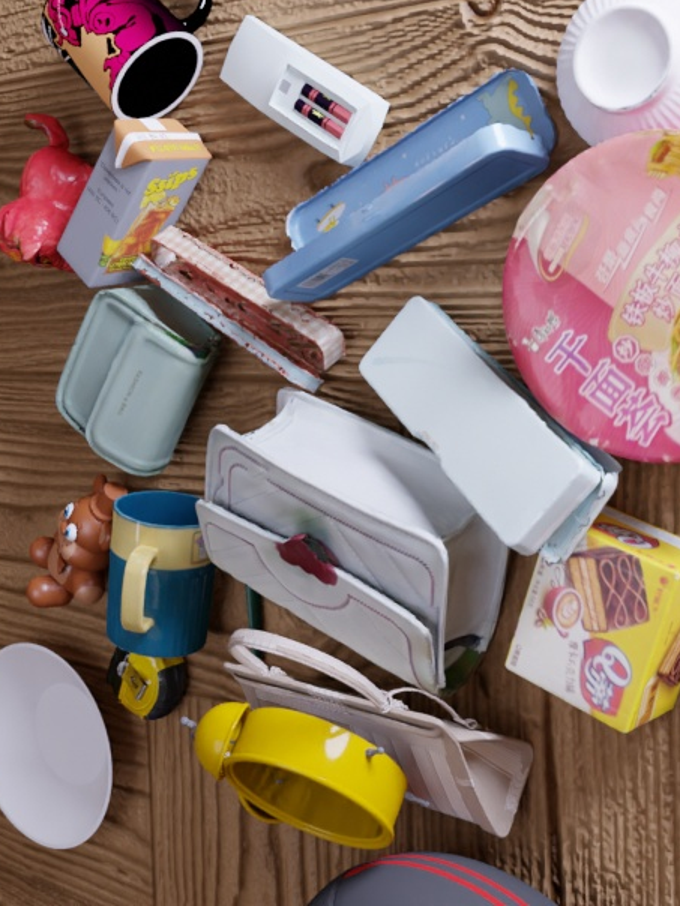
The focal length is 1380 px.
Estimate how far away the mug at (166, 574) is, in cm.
103.2
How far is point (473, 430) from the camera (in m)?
0.801
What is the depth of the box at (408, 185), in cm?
88.6
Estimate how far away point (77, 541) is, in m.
1.074
